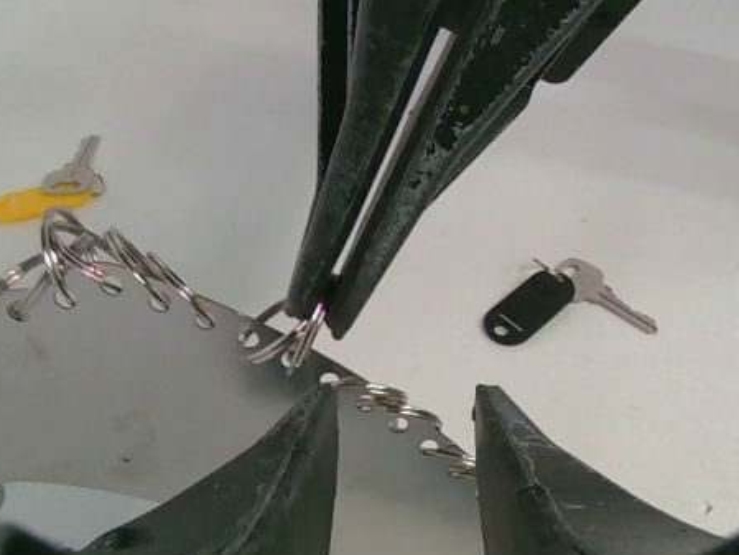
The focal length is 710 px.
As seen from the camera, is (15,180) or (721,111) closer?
(15,180)

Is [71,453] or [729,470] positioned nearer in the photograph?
[71,453]

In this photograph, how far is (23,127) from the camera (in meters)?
0.405

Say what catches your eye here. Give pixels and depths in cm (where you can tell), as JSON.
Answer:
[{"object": "black key", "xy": [527, 307], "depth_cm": 30.5}, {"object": "keyring", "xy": [56, 251]}, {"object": "yellow key", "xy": [25, 205], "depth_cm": 35.8}]

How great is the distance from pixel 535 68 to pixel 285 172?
270mm

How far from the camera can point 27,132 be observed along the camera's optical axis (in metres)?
0.402

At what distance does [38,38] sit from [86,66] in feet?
0.171

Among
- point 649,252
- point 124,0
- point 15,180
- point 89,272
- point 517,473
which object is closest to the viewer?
point 517,473

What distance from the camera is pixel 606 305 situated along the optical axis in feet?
1.006

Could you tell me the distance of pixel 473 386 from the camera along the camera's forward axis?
0.919ft

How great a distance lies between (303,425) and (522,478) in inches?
1.59

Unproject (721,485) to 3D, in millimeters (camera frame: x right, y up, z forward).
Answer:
(129, -76, 247)

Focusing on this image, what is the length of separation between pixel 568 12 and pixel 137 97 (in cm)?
36.0

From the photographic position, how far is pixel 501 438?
0.357 feet

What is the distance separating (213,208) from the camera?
357mm

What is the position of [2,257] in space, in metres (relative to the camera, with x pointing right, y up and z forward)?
(-0.167, 0.008, 0.336)

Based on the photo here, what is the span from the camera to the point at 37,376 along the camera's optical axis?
14.8 cm

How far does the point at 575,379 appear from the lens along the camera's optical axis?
0.921ft
